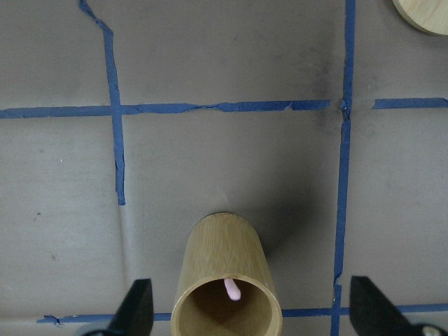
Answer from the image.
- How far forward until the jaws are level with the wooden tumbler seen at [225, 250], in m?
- 0.105 meters
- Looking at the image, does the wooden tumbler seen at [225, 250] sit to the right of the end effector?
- no
